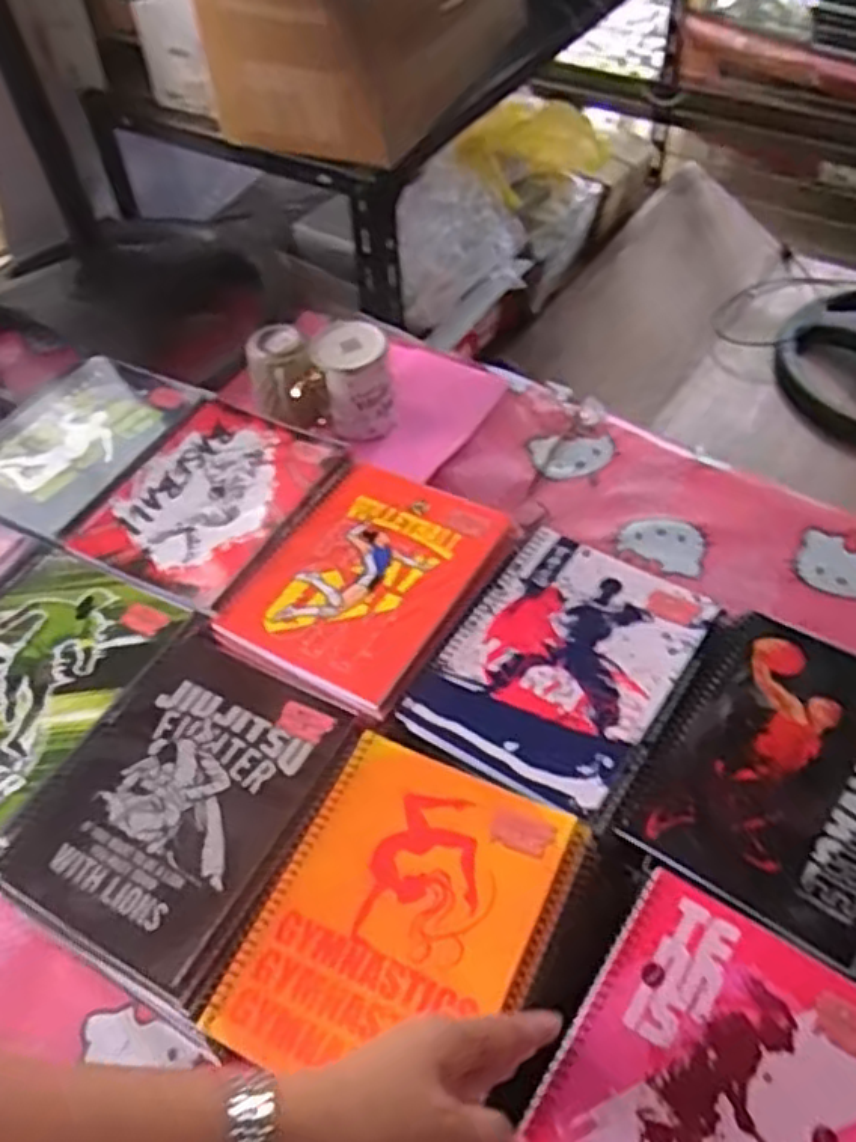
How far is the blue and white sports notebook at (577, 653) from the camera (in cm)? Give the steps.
Endpoints: (622, 562), (487, 778)
True size ≈ 17.9 cm
Size in the image = sqrt((622 - 487)^2 + (778 - 562)^2) = 255 px
Focal length ≈ 910 px
Depth = focal length * true size / size in the image = 910 * 17.9 / 255 = 63.9 cm
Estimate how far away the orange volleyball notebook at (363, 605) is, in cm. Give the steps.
Endpoints: (434, 488), (285, 681)
True size ≈ 18.7 cm
Size in the image = sqrt((434 - 285)^2 + (681 - 488)^2) = 244 px
Depth = focal length * true size / size in the image = 910 * 18.7 / 244 = 69.7 cm
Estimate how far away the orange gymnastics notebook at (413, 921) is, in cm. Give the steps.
Endpoints: (446, 764), (274, 1070)
True size ≈ 20.3 cm
Size in the image = sqrt((446 - 274)^2 + (1070 - 764)^2) = 351 px
Depth = focal length * true size / size in the image = 910 * 20.3 / 351 = 52.6 cm
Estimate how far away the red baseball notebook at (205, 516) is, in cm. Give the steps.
Endpoints: (65, 545), (346, 455)
True size ≈ 24.9 cm
Size in the image = sqrt((346 - 65)^2 + (545 - 455)^2) = 295 px
Depth = focal length * true size / size in the image = 910 * 24.9 / 295 = 76.8 cm
